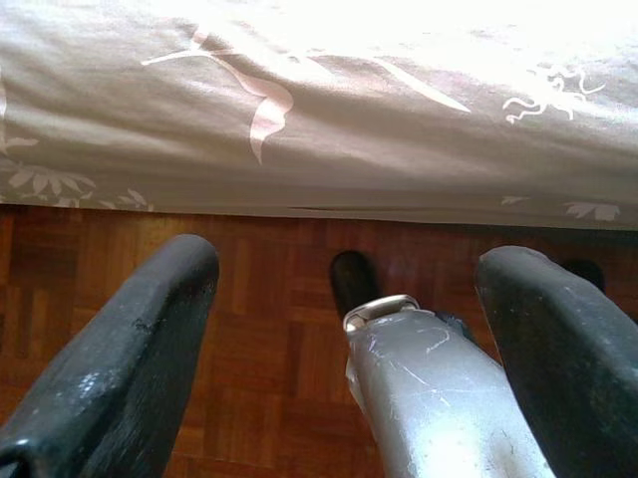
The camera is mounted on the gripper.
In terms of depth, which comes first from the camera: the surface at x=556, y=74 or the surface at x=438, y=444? The surface at x=438, y=444
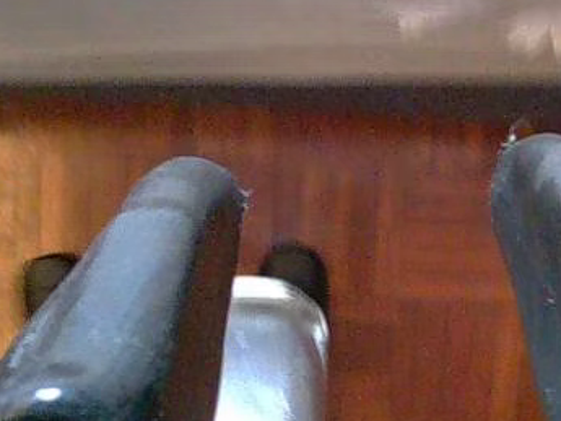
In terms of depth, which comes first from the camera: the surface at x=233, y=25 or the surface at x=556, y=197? The surface at x=556, y=197
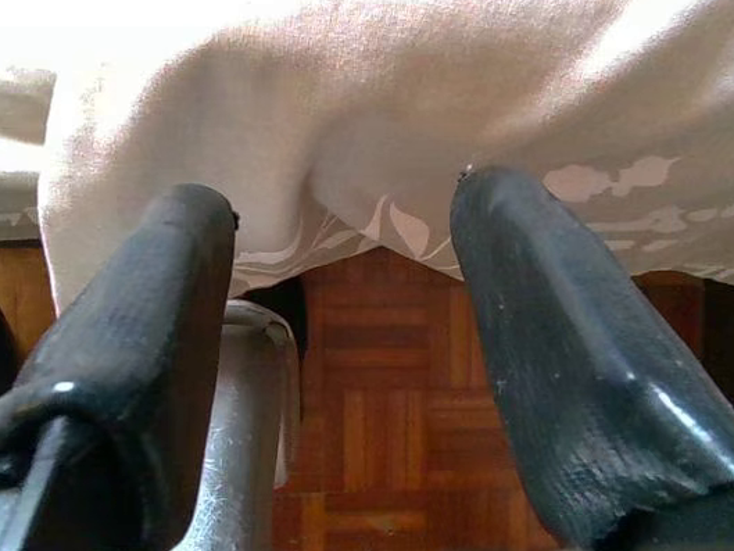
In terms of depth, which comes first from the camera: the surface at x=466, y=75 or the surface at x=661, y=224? The surface at x=466, y=75
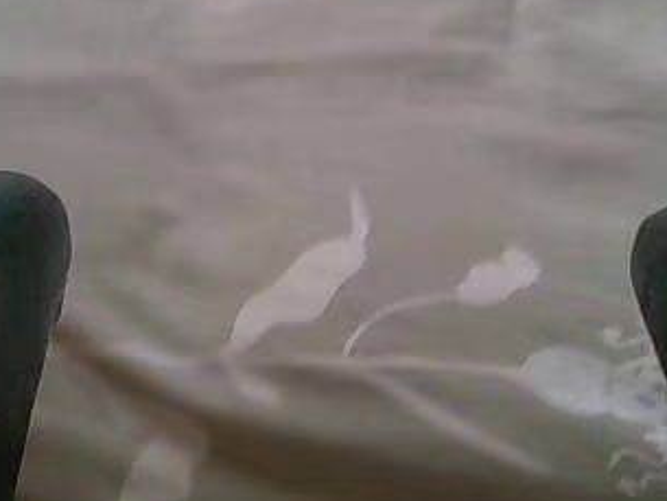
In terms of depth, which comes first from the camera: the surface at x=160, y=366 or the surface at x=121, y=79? The surface at x=160, y=366
